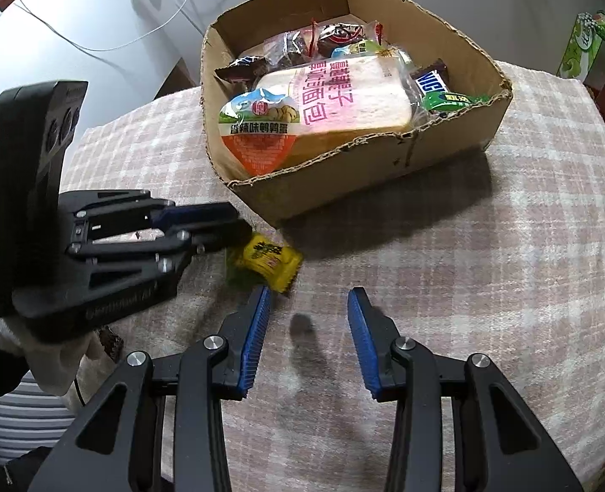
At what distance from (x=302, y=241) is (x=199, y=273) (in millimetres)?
80

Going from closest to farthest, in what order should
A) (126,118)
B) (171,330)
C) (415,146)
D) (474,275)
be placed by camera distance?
(415,146) → (474,275) → (171,330) → (126,118)

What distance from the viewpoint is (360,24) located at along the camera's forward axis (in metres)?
0.20

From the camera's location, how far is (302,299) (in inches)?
6.03

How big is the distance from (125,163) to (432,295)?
340 mm

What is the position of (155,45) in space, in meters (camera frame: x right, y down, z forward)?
(-0.407, -0.531, 0.462)

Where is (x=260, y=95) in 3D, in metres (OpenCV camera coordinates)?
(-0.022, -0.078, 0.118)

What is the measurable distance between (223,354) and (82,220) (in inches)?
4.70

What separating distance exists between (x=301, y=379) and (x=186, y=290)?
10.4cm

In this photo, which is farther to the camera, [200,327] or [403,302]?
[200,327]

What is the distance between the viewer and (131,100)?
1.518 ft

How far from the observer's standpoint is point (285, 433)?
13.0 cm

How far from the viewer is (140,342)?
0.579ft

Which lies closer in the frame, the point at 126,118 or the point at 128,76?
the point at 126,118

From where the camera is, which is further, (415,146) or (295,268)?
(295,268)

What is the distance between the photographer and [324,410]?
129mm

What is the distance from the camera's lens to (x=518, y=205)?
0.13m

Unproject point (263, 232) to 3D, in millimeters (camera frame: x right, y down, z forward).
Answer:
(-26, -9, 173)

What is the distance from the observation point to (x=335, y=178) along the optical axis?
117 millimetres

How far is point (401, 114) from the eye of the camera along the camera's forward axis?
12.3cm

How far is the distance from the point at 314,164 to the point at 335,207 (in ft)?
0.21

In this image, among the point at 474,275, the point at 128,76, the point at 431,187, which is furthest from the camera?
the point at 128,76

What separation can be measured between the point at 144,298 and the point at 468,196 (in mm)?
185
